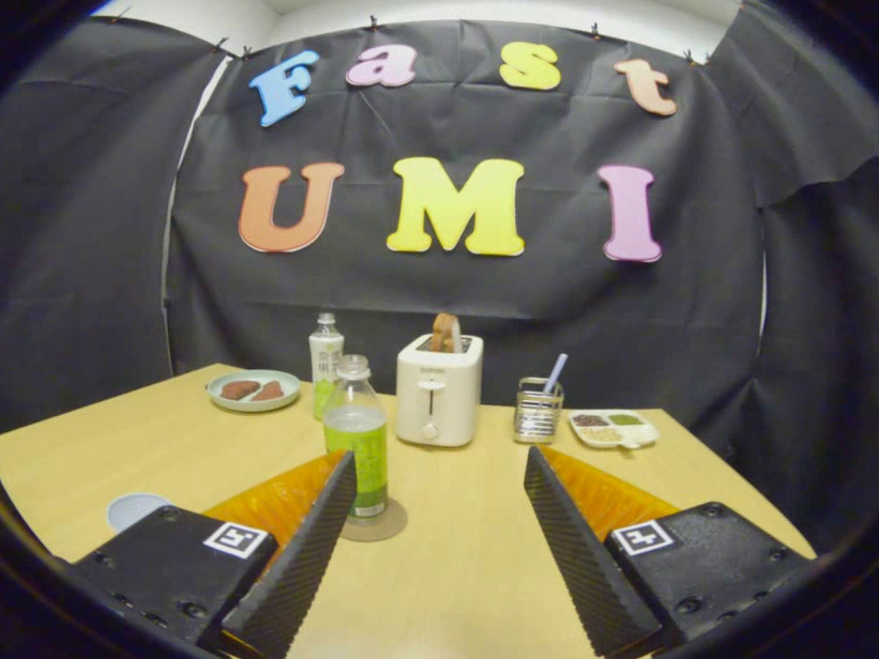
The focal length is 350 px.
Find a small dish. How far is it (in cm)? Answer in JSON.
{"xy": [606, 429], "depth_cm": 52.4}
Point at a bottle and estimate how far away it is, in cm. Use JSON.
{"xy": [353, 415], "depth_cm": 28.8}
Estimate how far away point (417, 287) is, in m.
0.785
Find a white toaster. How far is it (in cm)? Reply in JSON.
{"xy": [435, 376], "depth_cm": 51.1}
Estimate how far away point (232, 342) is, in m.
0.839
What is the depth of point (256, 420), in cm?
53.1
